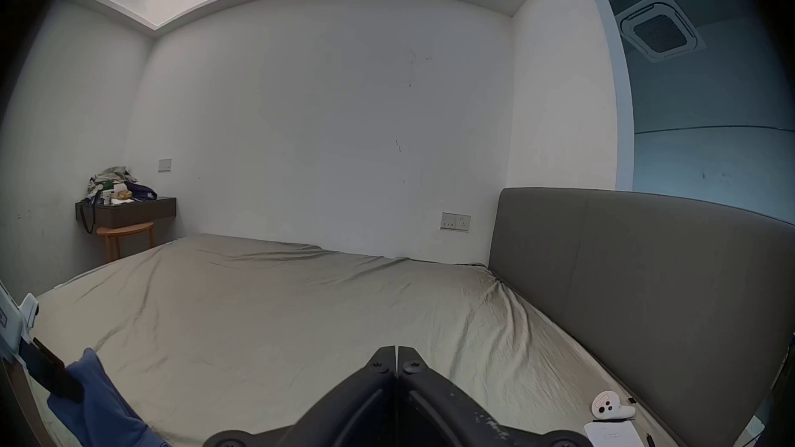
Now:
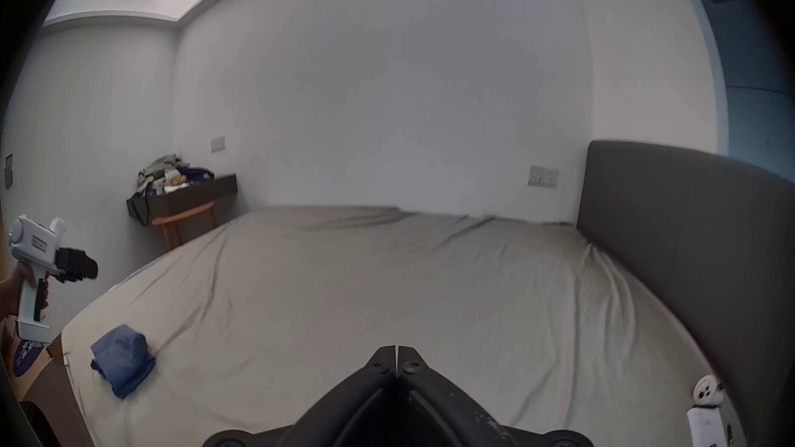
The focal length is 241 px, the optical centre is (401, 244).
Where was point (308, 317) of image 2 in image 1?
[220, 330]
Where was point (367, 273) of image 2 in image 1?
[276, 300]
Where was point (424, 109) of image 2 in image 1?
[350, 156]
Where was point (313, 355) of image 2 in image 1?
[219, 359]
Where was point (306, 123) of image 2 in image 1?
[244, 158]
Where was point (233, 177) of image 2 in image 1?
[173, 200]
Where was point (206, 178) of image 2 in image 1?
[149, 197]
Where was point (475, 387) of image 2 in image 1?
hidden
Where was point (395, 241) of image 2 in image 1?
[308, 275]
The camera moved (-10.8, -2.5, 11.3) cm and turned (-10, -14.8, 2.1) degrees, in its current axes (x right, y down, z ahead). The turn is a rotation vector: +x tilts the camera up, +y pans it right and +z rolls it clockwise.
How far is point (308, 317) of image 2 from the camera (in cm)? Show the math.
In image 1: (220, 330)
Lens distortion: too large to triangulate
Depth by eye ≈ 52.1 cm
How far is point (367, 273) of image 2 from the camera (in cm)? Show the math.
In image 1: (276, 300)
Lens distortion: too large to triangulate
Depth by eye ≈ 71.6 cm
